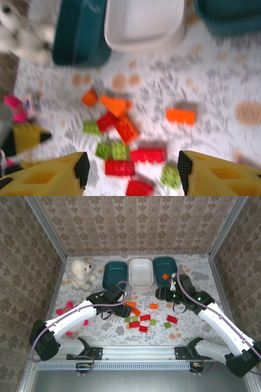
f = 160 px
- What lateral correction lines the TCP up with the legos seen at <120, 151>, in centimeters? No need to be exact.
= left 2
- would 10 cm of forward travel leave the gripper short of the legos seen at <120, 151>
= yes
